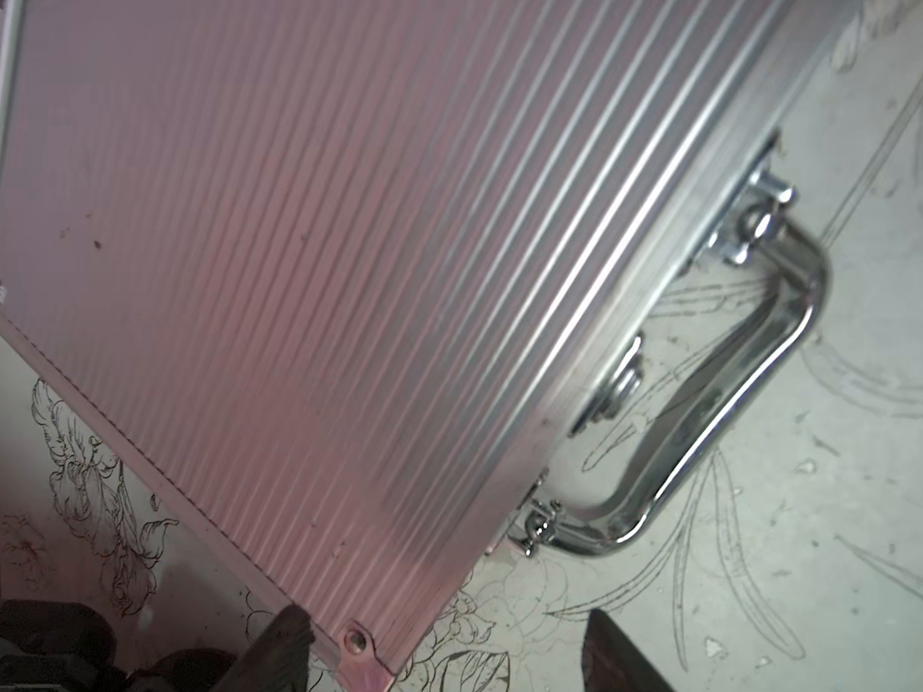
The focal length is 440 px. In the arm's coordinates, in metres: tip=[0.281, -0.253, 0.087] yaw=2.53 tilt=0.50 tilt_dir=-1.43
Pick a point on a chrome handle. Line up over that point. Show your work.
Chrome handle: pixel (586, 532)
Spot straight below the gripper: (471, 588)
Error right in the image ≈ 0.025 m
Error up in the image ≈ -0.007 m, after correcting for the viewing angle (in raw pixels, the point is above the landing spot)
Image right, in the arm's axes = (cos(yaw), sin(yaw)) = (cos(2.53), sin(2.53)) = (-0.819, 0.574)
Image up, in the arm's axes = (-sin(yaw), cos(yaw)) = (-0.574, -0.819)
Move = error right × image right + error up × image up = 0.025 × (-0.819, 0.574) + (-0.007) × (-0.574, -0.819) = (-0.016, 0.020) m
Target = tip + move = (0.281, -0.253) + (-0.016, 0.020) = (0.265, -0.233) m
Distance to move = √((-0.016)² + 0.020²) = 0.026 m
Lined up before the move (within 0.02 m)? 0.026 ≥ 0.02, so no
